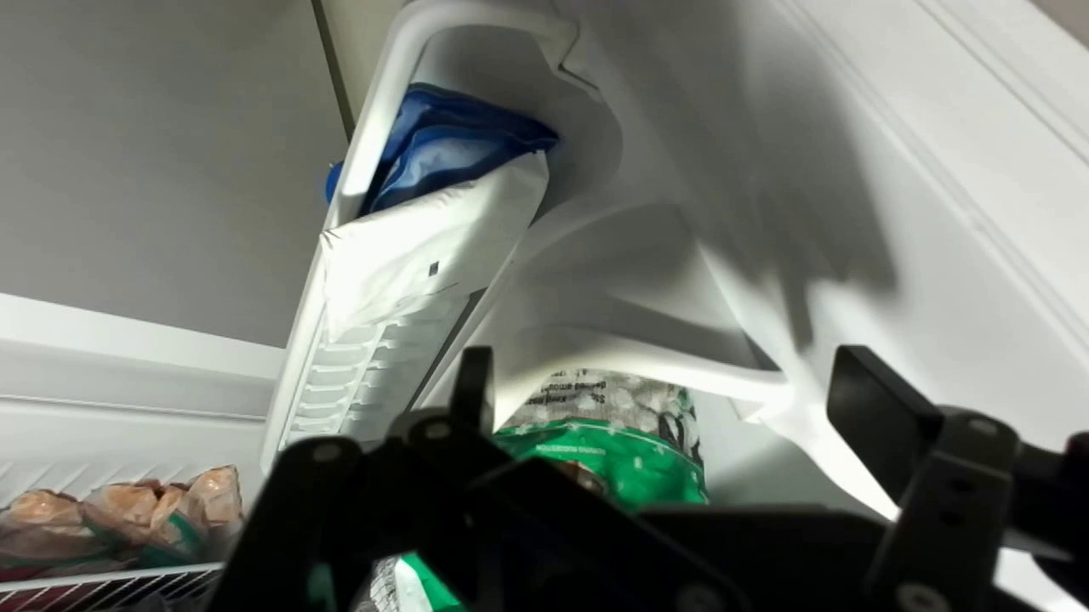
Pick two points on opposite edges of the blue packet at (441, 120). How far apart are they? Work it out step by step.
Physical size ≈ 5.6 cm
Endpoints: (429, 84), (461, 182)
Size in pixels = √((461 − 429)² + (182 − 84)²) = 103 px
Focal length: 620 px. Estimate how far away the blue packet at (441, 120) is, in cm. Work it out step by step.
Distance = focal length × physical size ÷ size in pixels = 620 × 5.6 ÷ 103 = 33.7 cm
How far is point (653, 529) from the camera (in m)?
0.08
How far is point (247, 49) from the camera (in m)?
1.00
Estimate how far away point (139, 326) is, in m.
0.60
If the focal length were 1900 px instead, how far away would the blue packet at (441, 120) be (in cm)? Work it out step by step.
Distance = focal length × physical size ÷ size in pixels = 1900 × 5.6 ÷ 103 = 103.3 cm
